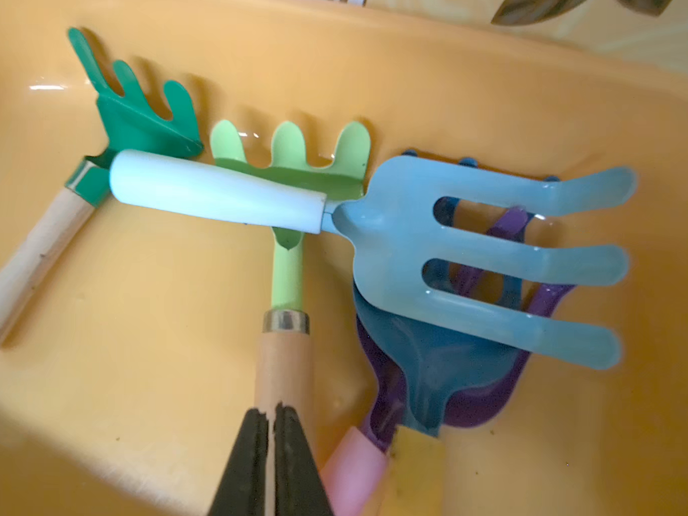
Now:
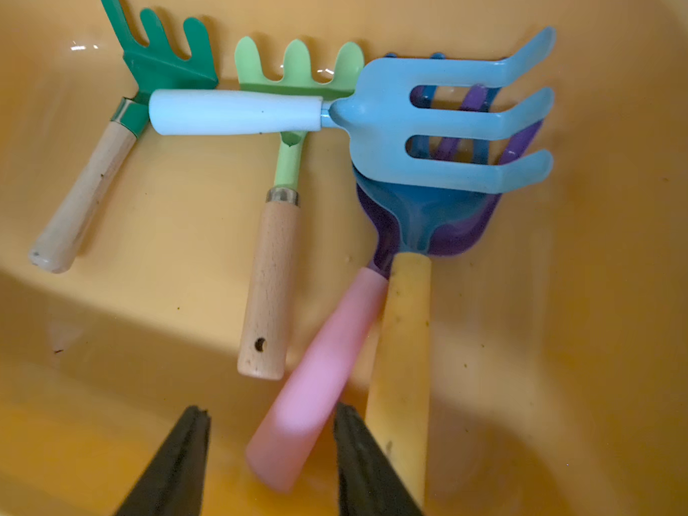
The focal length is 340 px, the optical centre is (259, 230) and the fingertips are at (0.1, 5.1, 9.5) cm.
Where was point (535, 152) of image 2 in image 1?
[594, 326]
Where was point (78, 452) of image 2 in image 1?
out of view
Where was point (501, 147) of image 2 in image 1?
[538, 284]
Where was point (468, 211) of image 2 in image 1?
[494, 370]
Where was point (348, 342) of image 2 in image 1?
out of view
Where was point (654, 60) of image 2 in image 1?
out of view
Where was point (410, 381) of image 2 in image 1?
out of view
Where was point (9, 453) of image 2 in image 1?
out of view
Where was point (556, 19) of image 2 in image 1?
[625, 148]
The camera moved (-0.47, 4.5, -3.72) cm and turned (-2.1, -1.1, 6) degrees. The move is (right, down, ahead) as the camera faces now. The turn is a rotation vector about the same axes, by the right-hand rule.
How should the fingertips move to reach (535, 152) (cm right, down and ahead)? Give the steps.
In image 1: (594, 326)
Lens distortion: small, but non-square pixels can throw off triangulation
Estimated depth ≈ 16.0 cm
Right of the camera ≈ 13.0 cm
Down from the camera ≈ -3.4 cm
From the fingertips = (right, down, depth) - fingertips = (13.0, -3.4, 16.0) - (0.1, 5.1, 9.5) = (12.9, -8.5, 6.5) cm
Is that point where the fingertips would close? no
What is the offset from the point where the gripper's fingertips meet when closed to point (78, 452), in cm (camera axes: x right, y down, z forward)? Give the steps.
In image 1: out of view, so can't triangulate
Estimated depth ≈ 15.3 cm
Right of the camera ≈ -8.2 cm
Down from the camera ≈ 9.4 cm
From the fingertips = (right, down, depth) - fingertips = (-8.2, 9.4, 15.3) - (0.1, 5.1, 9.5) = (-8.3, 4.3, 5.8) cm
Is that point where the fingertips would close? no
